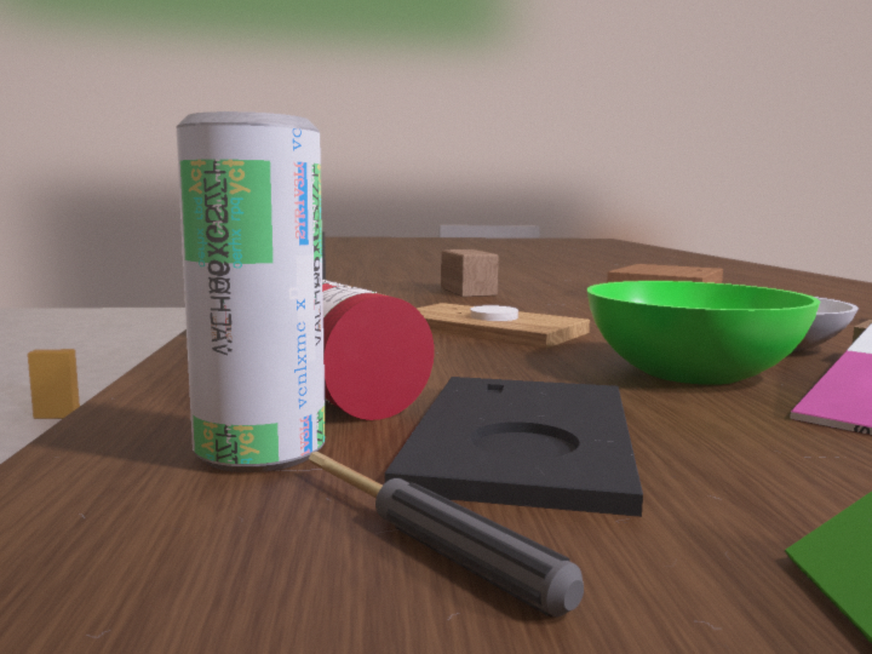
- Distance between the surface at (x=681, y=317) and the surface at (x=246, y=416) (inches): 9.2 in
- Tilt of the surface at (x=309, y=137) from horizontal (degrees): 90 deg
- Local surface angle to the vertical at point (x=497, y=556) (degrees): 22 deg
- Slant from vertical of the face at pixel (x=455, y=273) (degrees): 0 deg
